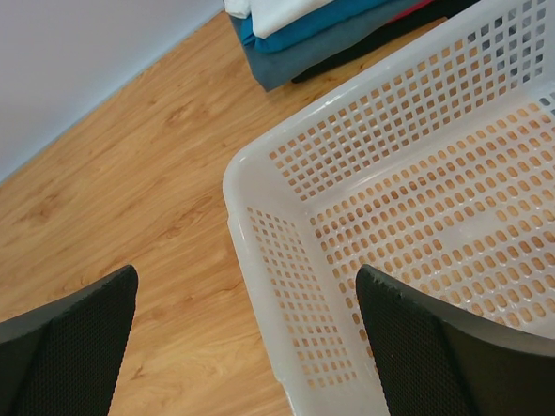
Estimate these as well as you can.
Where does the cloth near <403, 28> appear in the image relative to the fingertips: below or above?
above
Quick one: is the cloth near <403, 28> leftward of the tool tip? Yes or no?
no
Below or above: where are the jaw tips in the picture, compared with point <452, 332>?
above
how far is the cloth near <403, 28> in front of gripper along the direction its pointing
36.1 cm
